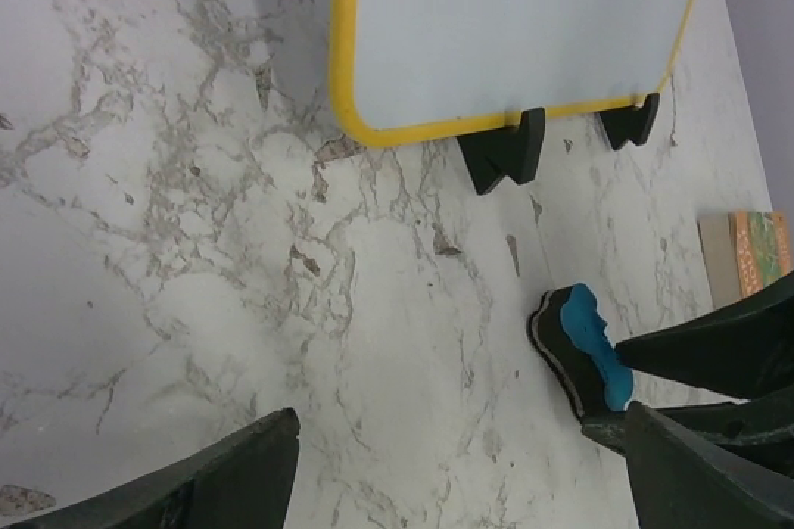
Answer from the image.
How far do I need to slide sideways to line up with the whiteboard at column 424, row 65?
Left by 0.5 inches
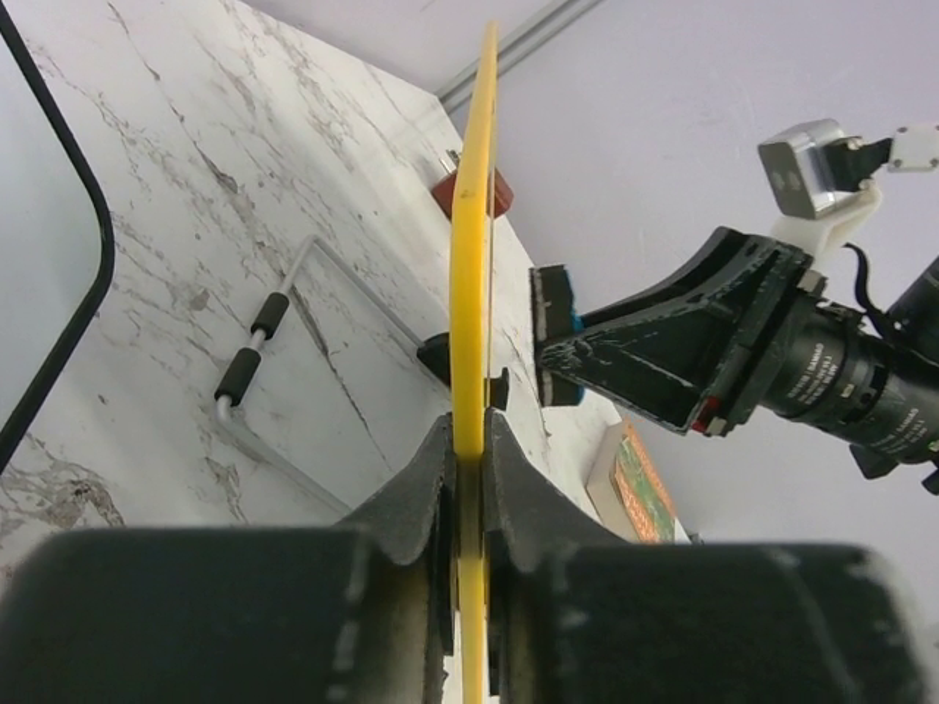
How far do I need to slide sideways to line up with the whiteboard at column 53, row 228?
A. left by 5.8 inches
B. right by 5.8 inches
A
